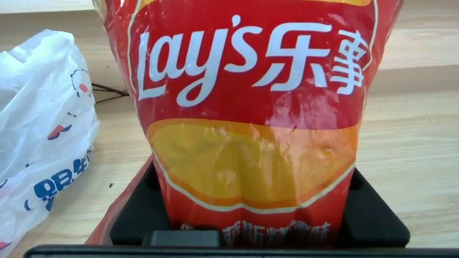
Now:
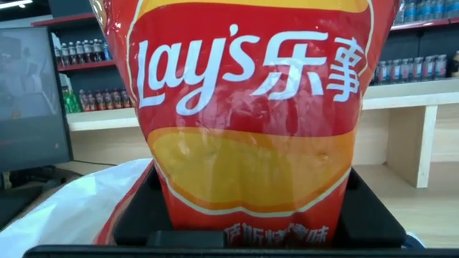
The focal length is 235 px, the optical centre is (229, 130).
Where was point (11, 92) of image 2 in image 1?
out of view
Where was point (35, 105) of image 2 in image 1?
out of view
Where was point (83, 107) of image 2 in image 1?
out of view
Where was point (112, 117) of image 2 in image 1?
out of view
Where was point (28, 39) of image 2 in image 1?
out of view
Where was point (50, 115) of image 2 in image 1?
out of view
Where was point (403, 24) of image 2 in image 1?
out of view
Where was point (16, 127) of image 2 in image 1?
out of view
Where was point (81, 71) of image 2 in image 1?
out of view
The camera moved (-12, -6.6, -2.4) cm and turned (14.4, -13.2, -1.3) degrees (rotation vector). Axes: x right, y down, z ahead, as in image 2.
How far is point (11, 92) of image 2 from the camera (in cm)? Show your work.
In image 1: out of view, so can't triangulate
Depth by eye ≈ 45.7 cm
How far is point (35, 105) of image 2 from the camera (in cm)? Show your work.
In image 1: out of view, so can't triangulate
Depth by eye ≈ 46.1 cm
